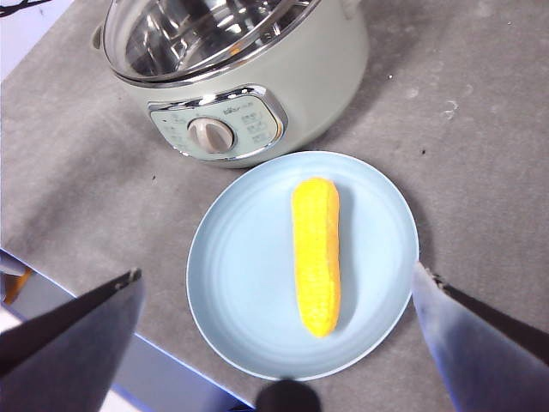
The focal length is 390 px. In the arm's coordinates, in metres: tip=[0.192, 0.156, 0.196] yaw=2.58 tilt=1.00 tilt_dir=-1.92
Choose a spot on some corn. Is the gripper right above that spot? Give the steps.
Corn: pixel (315, 197)
Spot straight below the gripper: (359, 378)
Error right in the picture ≈ -0.015 m
Error up in the picture ≈ 0.133 m
Picture right, in the arm's axes = (cos(yaw), sin(yaw)) = (cos(2.58), sin(2.58)) = (-0.846, 0.533)
Picture up, in the arm's axes = (-sin(yaw), cos(yaw)) = (-0.533, -0.846)
Move = error right * picture right + error up * picture up = -0.015 * (-0.846, 0.533) + 0.133 * (-0.533, -0.846) = (-0.058, -0.121) m
Target = tip + move = (0.192, 0.156) + (-0.058, -0.121) = (0.134, 0.035) m
Length of the move = sqrt((-0.058)^2 + (-0.121)^2) = 0.134 m
Lined up (within 0.02 m)? 0.134 >= 0.02, so no
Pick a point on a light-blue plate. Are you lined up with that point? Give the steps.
Light-blue plate: pixel (241, 291)
Spot straight below the gripper: (359, 378)
Error right in the picture ≈ -0.096 m
Error up in the picture ≈ 0.076 m
Picture right, in the arm's axes = (cos(yaw), sin(yaw)) = (cos(2.58), sin(2.58)) = (-0.846, 0.533)
Picture up, in the arm's axes = (-sin(yaw), cos(yaw)) = (-0.533, -0.846)
Move = error right * picture right + error up * picture up = -0.096 * (-0.846, 0.533) + 0.076 * (-0.533, -0.846) = (0.041, -0.115) m
Target = tip + move = (0.192, 0.156) + (0.041, -0.115) = (0.233, 0.041) m
Length of the move = sqrt(0.041^2 + (-0.115)^2) = 0.122 m
Lined up (within 0.02 m)? 0.122 >= 0.02, so no
